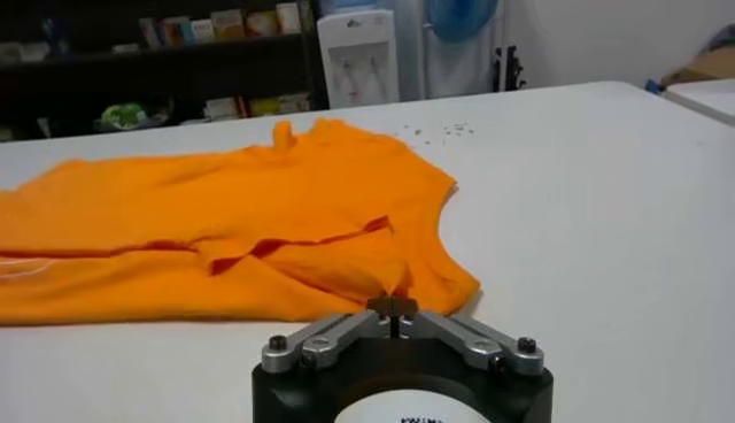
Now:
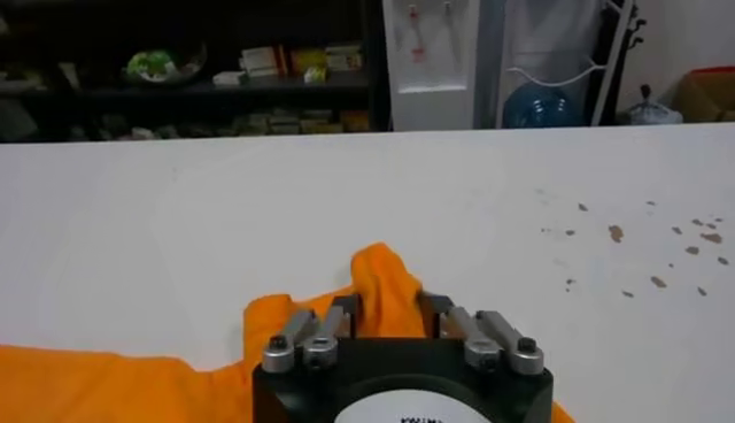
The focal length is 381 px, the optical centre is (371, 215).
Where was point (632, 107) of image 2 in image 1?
hidden
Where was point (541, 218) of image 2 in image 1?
[383, 131]
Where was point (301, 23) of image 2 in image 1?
[257, 78]
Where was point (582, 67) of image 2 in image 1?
hidden
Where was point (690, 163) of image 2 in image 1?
[467, 108]
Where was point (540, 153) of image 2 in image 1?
[393, 111]
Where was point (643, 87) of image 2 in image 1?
hidden
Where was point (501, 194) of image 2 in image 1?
[366, 126]
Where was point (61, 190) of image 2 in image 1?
[95, 152]
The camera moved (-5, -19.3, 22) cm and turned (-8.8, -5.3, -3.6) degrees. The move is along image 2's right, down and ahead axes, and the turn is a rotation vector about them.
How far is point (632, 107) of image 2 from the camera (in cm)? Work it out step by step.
In image 1: hidden, so can't triangulate
Depth by eye: about 149.2 cm
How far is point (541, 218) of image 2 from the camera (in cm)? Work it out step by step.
In image 1: (383, 131)
Lens distortion: small
With the camera's turn undone = (383, 131) rotated by (8.8, 5.3, 3.6) degrees = (427, 68)
Parallax in y = 68 - 218 = -150 px
Pixels from centre = 68 - 215 = -147 px
Depth = (focal length * move down - pixels from centre * move ahead) / parallax = (381 * (-19.3) - (-147) * 22) / (-150) = (-7353.3 - (-3234)) / (-150) = -4119.3 / (-150) = 27.5 cm
